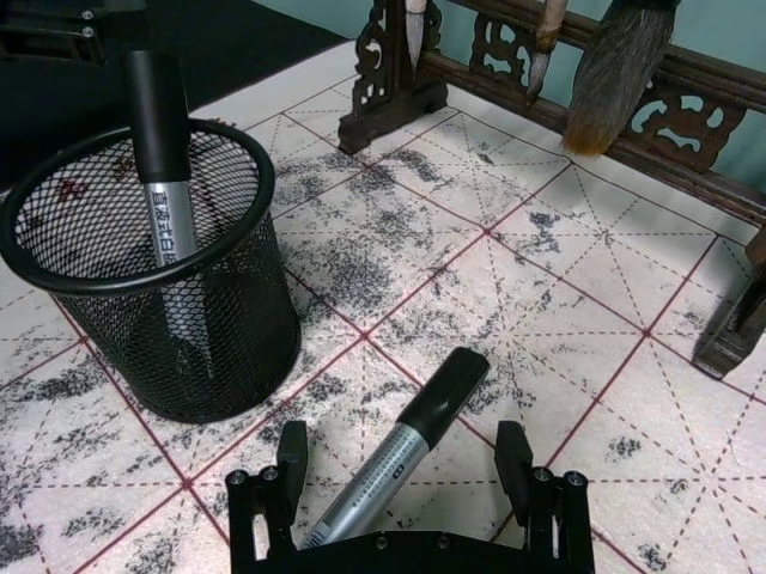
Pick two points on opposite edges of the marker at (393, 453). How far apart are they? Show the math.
Real size ≈ 1.6 cm
Edge pixels: (380, 443), (413, 469)
Size in the image = √((413 − 380)² + (469 − 443)²) = 42 px
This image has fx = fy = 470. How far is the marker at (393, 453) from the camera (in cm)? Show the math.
Depth = focal length × real size / size in the image = 470 × 1.6 / 42 = 17.9 cm
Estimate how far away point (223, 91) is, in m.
0.39
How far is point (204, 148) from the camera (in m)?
0.19
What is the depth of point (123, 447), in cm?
19.9
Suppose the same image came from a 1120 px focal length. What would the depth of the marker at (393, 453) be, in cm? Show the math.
Depth = focal length × real size / size in the image = 1120 × 1.6 / 42 = 42.7 cm
